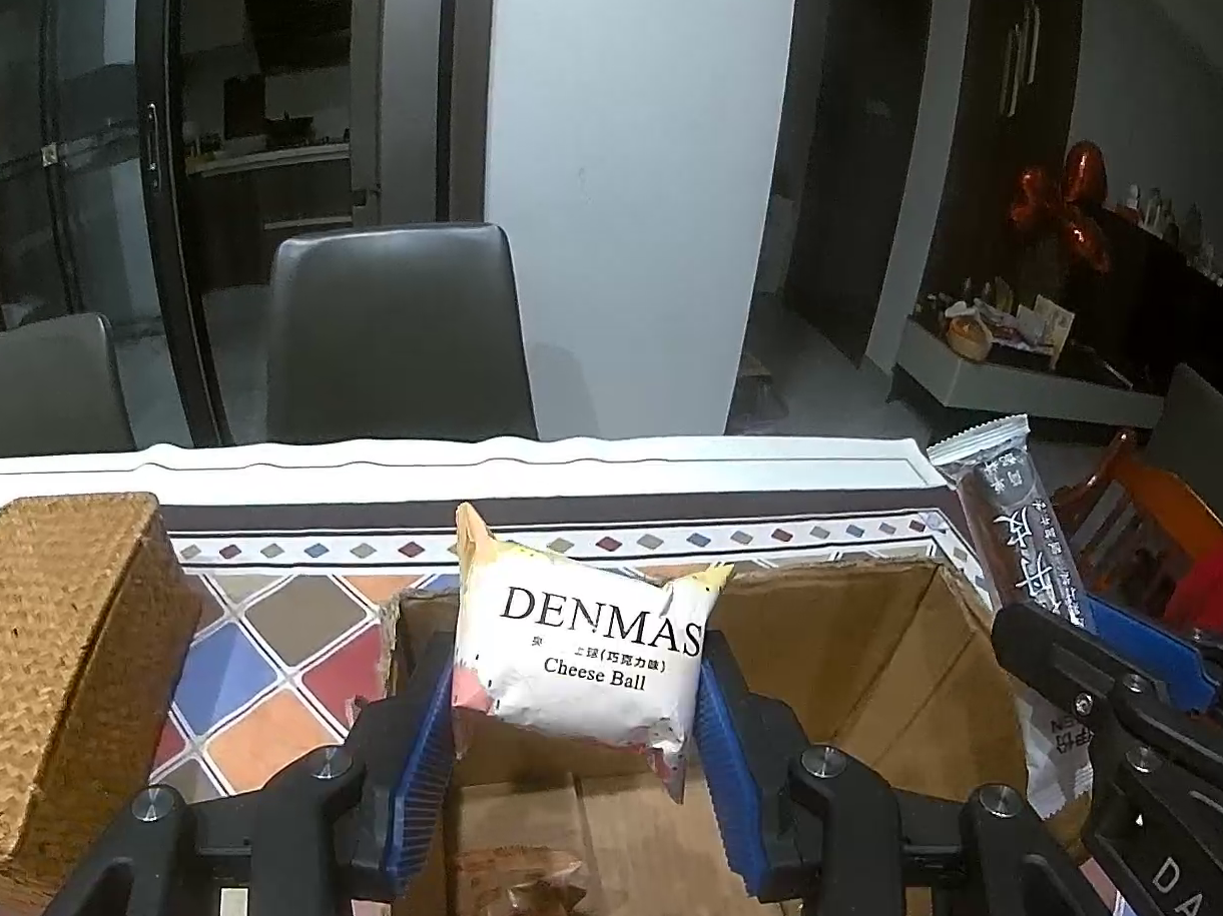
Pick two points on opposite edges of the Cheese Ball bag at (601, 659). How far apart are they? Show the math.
Physical size ≈ 4.3 cm
Edge pixels: (458, 625), (697, 682)
Size in pixels = √((697 - 458)² + (682 - 625)²) = 246 px
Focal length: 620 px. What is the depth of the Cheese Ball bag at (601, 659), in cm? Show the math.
Depth = focal length × physical size / size in pixels = 620 × 4.3 / 246 = 10.8 cm
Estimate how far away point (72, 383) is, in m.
0.55
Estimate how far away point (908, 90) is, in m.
1.96
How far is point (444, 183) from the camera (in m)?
1.10
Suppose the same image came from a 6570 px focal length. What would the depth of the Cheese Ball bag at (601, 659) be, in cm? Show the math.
Depth = focal length × physical size / size in pixels = 6570 × 4.3 / 246 = 114.8 cm
